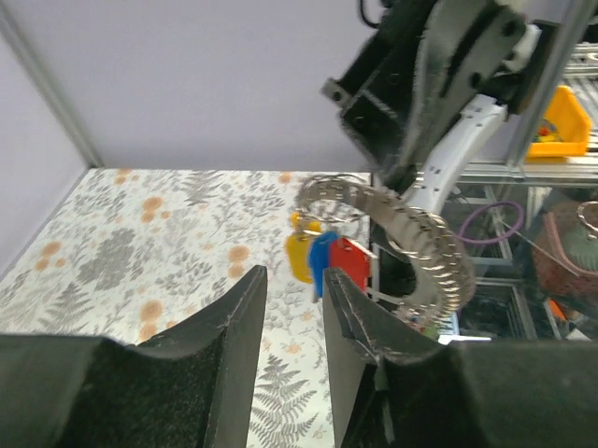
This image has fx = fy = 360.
> The surface at (340, 353) or the surface at (459, 338): which one is nearer the camera?
The surface at (340, 353).
> From the camera, how far is the surface at (59, 34)?
0.720m.
> Depth to the surface at (155, 182), please.
0.863m.
> Give me the depth of the surface at (113, 247).
0.735m.
